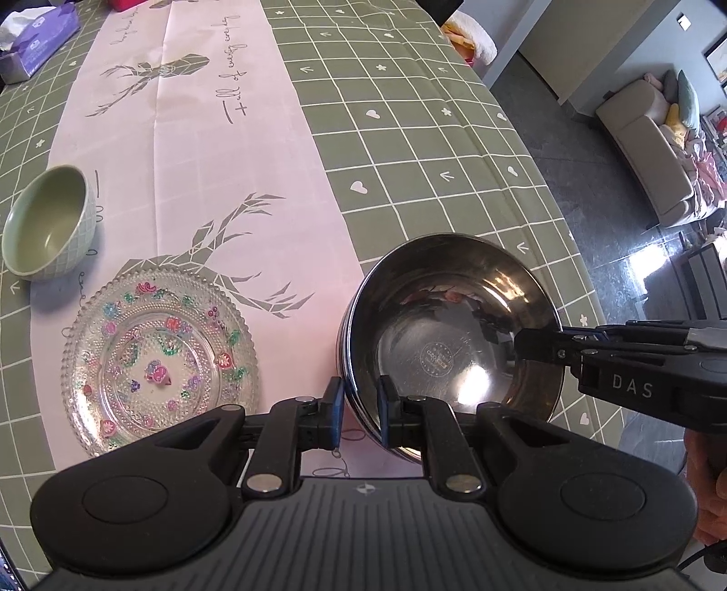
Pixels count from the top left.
Tell me the distance from the viewpoint to the spot at <466, 296>. Around 20.7 cm
Which of these two is further from the camera: the spot at <602, 117>, the spot at <498, 178>? The spot at <602, 117>
Work out how far the spot at <593, 151> is from the camera's viewpoint. Around 179.4 cm
Identify the one closer to the camera: the spot at <104, 357> or the spot at <242, 162>. The spot at <104, 357>
Based on this photo, what's the distance between the spot at <104, 357> and the spot at <593, 151>? Around 263.9 cm
What's the camera's distance to the spot at <192, 392>? Around 20.4 cm
